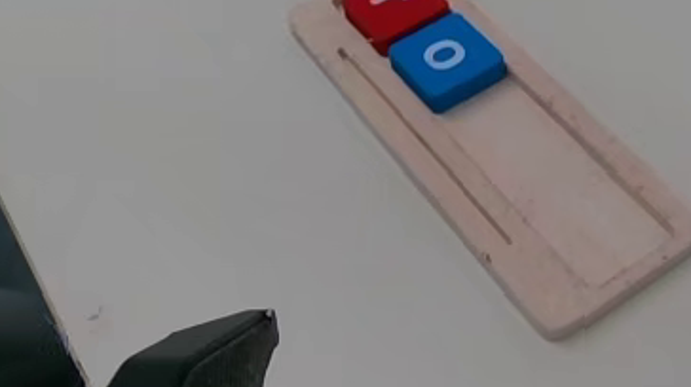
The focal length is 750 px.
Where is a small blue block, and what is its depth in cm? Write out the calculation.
Position in the image: (448, 63)
Edges: (409, 83), (487, 39)
Size in pixels = sqrt((487 - 409)^2 + (83 - 39)^2) = 90 px
Actual size: about 3.2 cm
Depth = focal length * actual size / size in pixels = 750 * 3.2 / 90 = 26.7 cm
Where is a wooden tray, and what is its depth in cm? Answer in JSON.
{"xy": [553, 205], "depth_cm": 23.3}
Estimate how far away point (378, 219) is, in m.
0.237
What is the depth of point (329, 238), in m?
0.235
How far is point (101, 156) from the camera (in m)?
0.259
